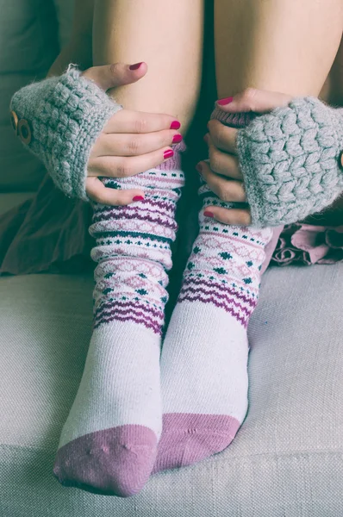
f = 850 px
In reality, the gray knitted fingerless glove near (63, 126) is 0.089 m wide.
